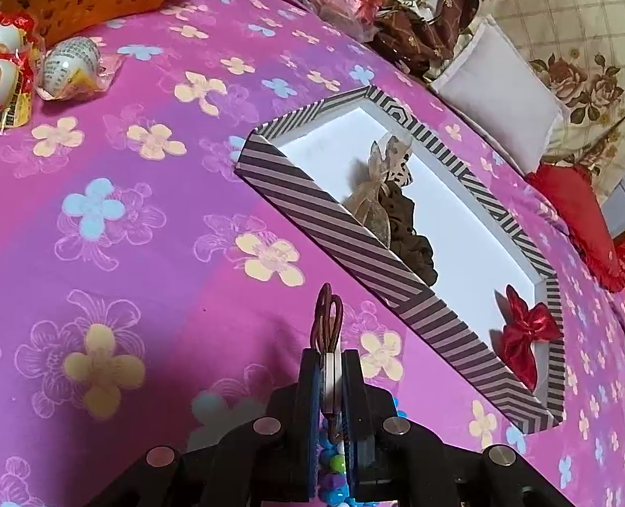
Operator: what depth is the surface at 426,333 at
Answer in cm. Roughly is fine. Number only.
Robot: 22
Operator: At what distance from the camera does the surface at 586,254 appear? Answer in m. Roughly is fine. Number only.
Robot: 0.67
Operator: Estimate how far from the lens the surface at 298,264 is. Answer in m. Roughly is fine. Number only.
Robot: 0.21
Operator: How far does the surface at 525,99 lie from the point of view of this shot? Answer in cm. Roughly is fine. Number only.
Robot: 81
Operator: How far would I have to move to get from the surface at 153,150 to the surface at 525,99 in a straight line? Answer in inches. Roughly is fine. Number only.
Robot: 41
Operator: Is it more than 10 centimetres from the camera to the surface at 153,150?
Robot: Yes
